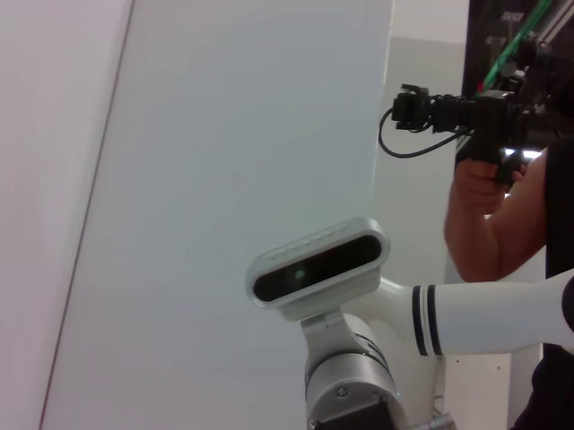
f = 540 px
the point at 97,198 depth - 29 inches.
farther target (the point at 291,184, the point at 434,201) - The point at 434,201.
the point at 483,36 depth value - 205 inches.
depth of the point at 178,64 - 31 inches.
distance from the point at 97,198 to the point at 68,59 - 7 inches.
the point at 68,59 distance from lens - 26 inches.
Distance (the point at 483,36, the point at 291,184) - 202 inches.
